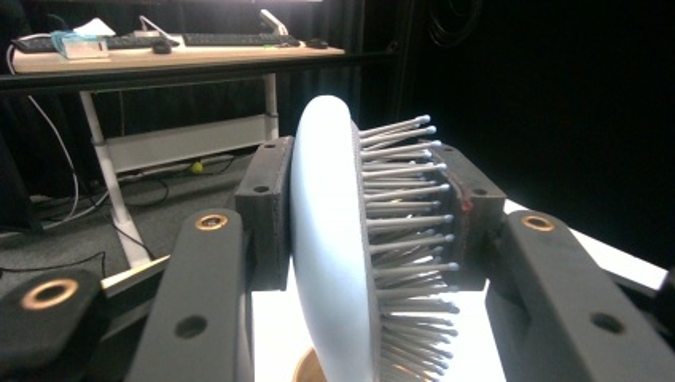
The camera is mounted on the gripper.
depth to the point at 341,136:
0.3 ft
lens-to-point at 175,31 distance:
5.2 ft
the point at 460,75 to the point at 395,112 dist:
1.0 ft
